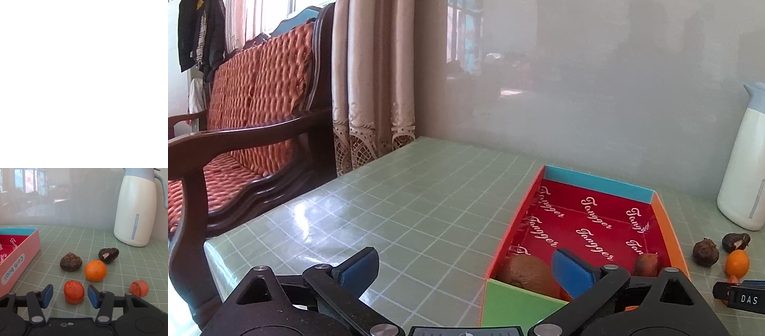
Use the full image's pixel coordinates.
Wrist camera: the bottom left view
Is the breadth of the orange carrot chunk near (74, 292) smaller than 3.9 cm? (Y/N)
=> Y.
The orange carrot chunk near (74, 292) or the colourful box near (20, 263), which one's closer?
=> The orange carrot chunk.
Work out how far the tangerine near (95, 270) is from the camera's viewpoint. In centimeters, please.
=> About 17.2 cm.
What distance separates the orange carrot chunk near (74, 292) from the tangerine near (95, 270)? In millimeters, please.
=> About 50 mm.
